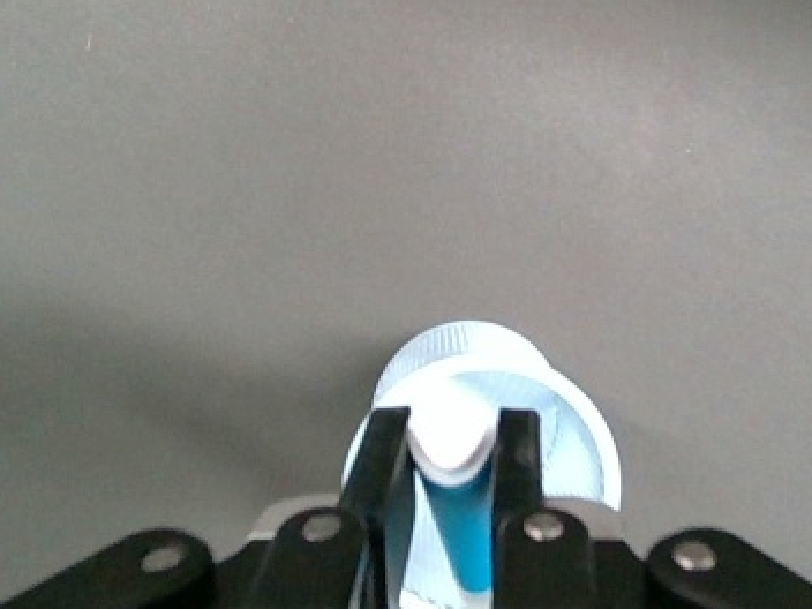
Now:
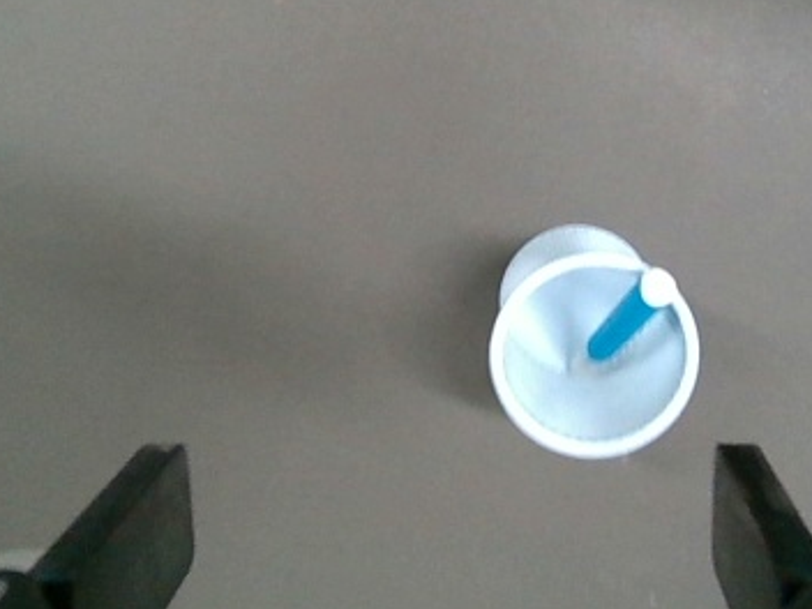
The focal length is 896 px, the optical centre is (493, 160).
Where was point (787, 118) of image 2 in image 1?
[715, 183]
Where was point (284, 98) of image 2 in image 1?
[95, 166]
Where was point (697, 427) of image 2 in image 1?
hidden
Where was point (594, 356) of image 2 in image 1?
hidden
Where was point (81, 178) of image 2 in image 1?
out of view
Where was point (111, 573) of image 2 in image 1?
on the gripper
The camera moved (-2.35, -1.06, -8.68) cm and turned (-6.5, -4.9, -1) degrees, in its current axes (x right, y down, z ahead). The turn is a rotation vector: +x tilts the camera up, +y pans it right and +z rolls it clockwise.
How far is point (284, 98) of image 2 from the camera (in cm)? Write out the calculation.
In image 1: (95, 166)
Lens distortion: small
Corrected for the turn = (95, 166) rotated by (6.5, 4.9, 1) degrees = (182, 59)
Disparity in x = 182 - 284 = -102 px
Pixels from centre = 182 - 493 = -311 px
Depth = (focal length * move right - pixels from centre * move ahead) / disparity = (896 * (-2.35) - (-311) * (-8.68)) / (-102) = (-2105.6 - 2699.48) / (-102) = -4805.08 / (-102) = 47.1 cm
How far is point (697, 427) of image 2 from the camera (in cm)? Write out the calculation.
In image 1: hidden, so can't triangulate
Depth: about 48.7 cm
